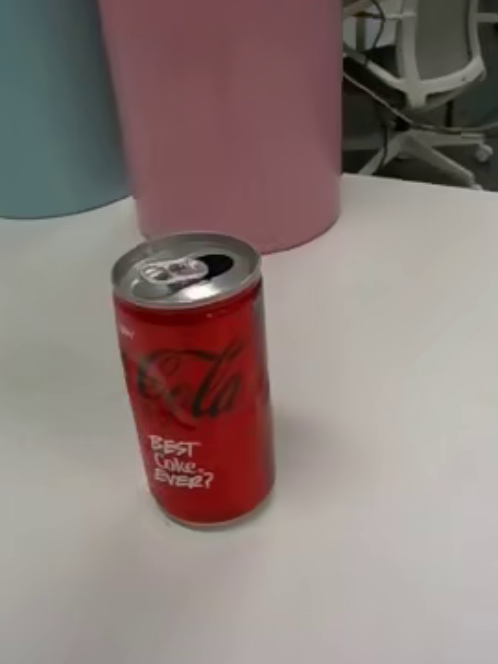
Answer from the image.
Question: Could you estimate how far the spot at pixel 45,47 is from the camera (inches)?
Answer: 18.9

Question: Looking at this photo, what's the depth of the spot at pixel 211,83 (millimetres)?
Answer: 409

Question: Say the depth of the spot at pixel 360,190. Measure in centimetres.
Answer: 54.8

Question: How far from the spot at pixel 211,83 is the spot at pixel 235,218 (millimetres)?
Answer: 87

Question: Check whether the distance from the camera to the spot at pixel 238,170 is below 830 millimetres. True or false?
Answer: true

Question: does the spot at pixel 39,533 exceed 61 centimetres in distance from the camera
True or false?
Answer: false

